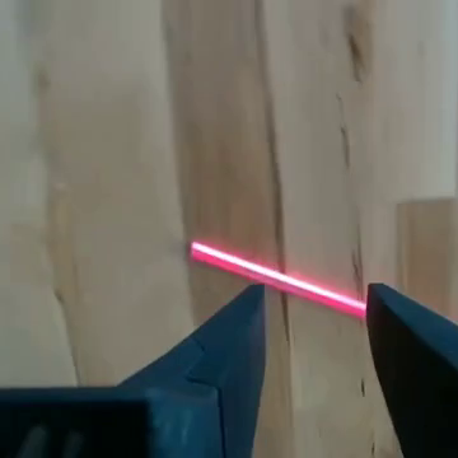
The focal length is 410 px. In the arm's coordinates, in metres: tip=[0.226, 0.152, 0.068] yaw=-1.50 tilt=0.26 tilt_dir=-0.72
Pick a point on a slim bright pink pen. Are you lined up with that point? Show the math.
Slim bright pink pen: pixel (276, 276)
Where the gripper would land: (272, 238)
Error right in the picture ≈ 0.003 m
Error up in the picture ≈ -0.018 m
Picture right, in the arm's axes = (cos(yaw), sin(yaw)) = (cos(-1.50), sin(-1.50)) = (0.071, -0.997)
Picture up, in the arm's axes = (-sin(yaw), cos(yaw)) = (0.997, 0.071)
Move = error right × picture right + error up × picture up = 0.003 × (0.071, -0.997) + (-0.018) × (0.997, 0.071) = (-0.018, -0.004) m
New position = tip + move = (0.226, 0.152) + (-0.018, -0.004) = (0.208, 0.148) m
Length of the move = √((-0.018)² + (-0.004)²) = 0.018 m
Lined up (within 0.02 m)? 0.018 < 0.02, so yes
